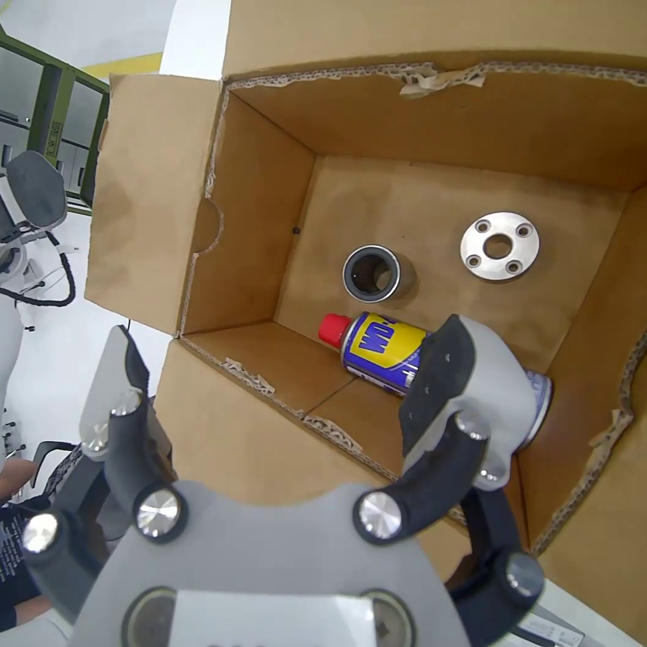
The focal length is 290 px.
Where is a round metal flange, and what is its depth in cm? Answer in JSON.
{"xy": [498, 245], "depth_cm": 24.7}
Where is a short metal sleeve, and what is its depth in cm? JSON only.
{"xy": [376, 274], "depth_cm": 29.3}
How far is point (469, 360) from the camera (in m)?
0.077
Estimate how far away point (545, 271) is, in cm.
24.0
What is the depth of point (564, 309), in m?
0.235
